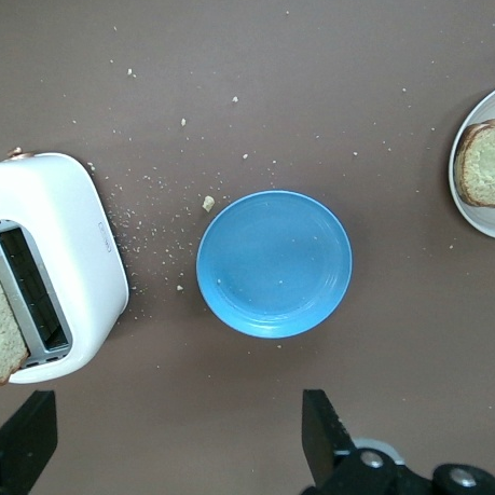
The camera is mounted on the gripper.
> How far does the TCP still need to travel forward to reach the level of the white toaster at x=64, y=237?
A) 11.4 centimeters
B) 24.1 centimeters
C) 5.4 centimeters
B)
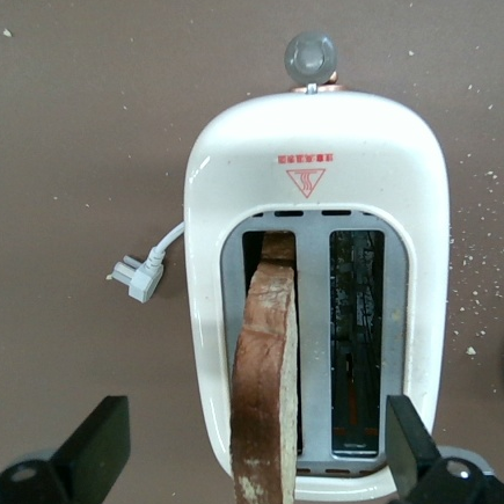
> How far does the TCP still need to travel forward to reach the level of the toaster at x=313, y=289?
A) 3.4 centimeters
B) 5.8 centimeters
B)
